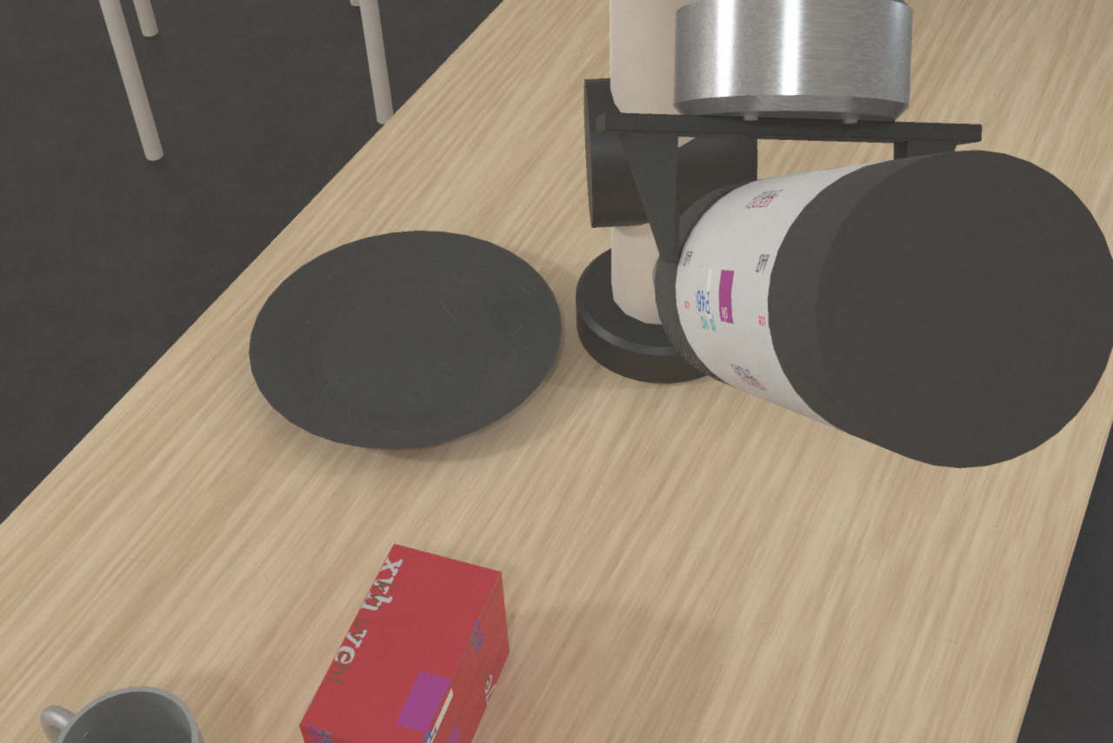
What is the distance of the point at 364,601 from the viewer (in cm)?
74.7

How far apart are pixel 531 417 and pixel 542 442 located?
2.4cm

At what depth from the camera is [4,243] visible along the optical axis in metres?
2.15

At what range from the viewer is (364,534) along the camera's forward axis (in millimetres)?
879

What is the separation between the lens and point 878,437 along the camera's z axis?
0.34 m

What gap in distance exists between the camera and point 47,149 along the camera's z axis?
231.0 cm

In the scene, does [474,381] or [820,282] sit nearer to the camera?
[820,282]

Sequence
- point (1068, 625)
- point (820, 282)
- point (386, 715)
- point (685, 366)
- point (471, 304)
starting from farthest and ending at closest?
point (1068, 625), point (471, 304), point (685, 366), point (386, 715), point (820, 282)

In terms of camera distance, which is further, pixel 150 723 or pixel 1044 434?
pixel 150 723

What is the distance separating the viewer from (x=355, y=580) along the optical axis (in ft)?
2.81

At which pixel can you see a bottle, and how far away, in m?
(901, 301), 0.332 m

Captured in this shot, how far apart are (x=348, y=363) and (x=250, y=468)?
10.7 centimetres

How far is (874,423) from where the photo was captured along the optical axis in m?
0.33

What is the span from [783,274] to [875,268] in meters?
0.03

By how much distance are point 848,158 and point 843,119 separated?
26.90 inches

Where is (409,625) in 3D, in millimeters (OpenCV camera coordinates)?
(-77, 133, 736)

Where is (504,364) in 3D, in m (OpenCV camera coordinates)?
(-0.036, -0.004, 0.969)

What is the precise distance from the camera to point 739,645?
81.4cm
